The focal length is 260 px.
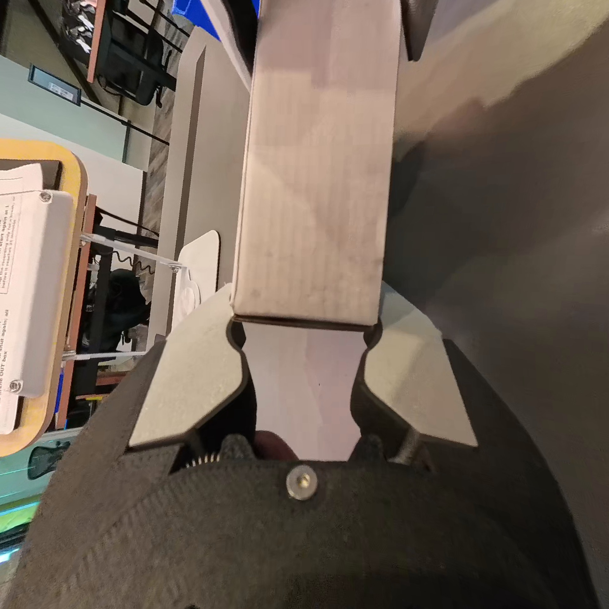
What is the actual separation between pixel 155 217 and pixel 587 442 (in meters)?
4.274

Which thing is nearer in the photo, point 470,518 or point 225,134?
point 470,518

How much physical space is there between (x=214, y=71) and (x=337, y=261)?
0.565 meters

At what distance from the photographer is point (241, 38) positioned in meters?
0.093

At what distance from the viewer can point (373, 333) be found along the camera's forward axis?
9.6 centimetres

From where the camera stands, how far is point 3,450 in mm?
257

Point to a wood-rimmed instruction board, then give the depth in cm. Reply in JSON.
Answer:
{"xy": [39, 296], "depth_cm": 25.6}

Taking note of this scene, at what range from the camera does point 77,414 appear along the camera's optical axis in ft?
12.879

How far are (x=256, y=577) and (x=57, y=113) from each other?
6.480 meters

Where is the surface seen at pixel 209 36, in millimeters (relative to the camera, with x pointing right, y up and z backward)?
(-183, 515, -492)

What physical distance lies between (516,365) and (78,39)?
2983mm

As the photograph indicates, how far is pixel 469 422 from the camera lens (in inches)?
2.48

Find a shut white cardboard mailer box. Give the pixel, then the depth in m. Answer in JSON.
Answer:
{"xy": [316, 197], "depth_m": 0.086}

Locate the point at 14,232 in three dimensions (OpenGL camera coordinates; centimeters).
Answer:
(-31.0, 7.6, -27.3)

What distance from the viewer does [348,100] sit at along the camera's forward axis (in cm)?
8.6

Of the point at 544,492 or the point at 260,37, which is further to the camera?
the point at 260,37

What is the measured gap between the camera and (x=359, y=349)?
0.596ft

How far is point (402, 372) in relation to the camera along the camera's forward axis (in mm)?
76

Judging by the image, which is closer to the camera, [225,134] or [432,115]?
[432,115]
